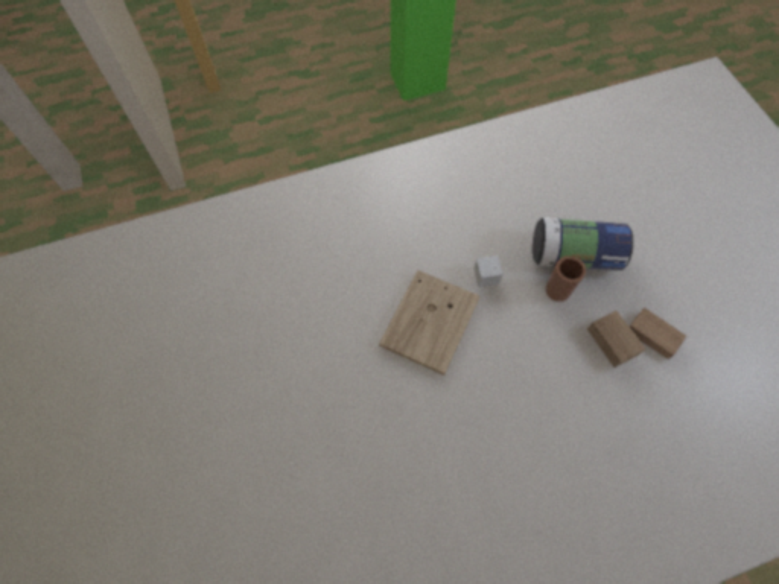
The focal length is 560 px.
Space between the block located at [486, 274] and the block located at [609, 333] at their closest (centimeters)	13 centimetres
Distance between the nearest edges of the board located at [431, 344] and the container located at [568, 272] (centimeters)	9 centimetres
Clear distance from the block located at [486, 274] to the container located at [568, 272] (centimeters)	6 centimetres
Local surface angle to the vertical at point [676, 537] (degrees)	90°
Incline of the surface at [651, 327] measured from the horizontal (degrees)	1°
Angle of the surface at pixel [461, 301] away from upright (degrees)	90°
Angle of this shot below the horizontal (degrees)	64°
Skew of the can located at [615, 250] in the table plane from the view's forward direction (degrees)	85°
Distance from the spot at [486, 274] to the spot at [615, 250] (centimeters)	17 centimetres
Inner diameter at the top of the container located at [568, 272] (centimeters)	3 centimetres
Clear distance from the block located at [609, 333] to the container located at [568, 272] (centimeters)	5 centimetres
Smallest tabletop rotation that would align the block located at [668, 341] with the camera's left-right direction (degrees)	41°
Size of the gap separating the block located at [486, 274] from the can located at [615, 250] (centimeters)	5 centimetres
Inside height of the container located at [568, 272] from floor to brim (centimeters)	6 centimetres
